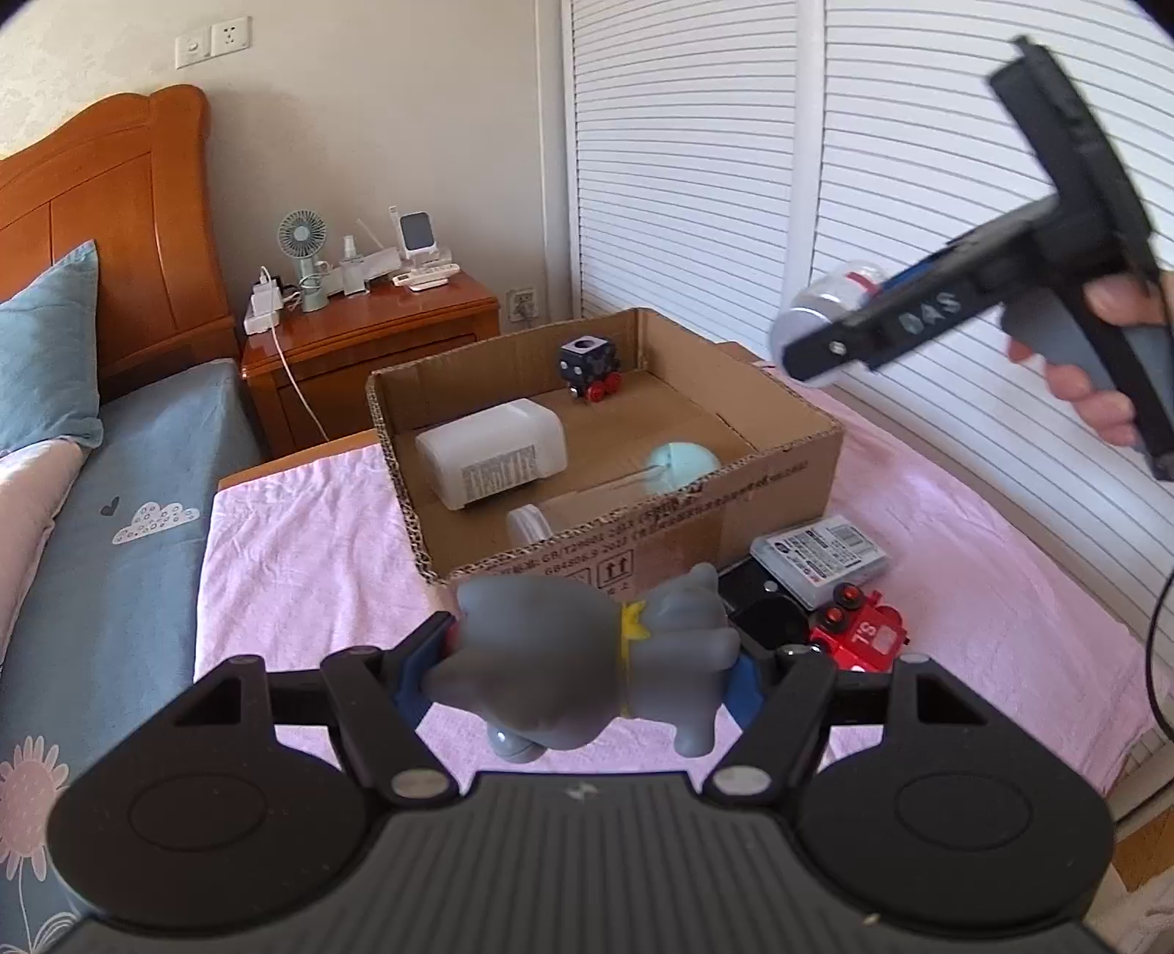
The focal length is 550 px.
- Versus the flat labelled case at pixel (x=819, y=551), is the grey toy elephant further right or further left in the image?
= left
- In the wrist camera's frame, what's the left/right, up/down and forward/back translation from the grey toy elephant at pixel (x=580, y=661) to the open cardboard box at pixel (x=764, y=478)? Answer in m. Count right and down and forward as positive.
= (+0.099, -0.044, +0.166)
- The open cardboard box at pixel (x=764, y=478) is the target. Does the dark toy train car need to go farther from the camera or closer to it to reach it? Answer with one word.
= closer
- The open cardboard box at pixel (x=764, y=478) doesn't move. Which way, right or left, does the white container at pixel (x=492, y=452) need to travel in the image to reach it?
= right
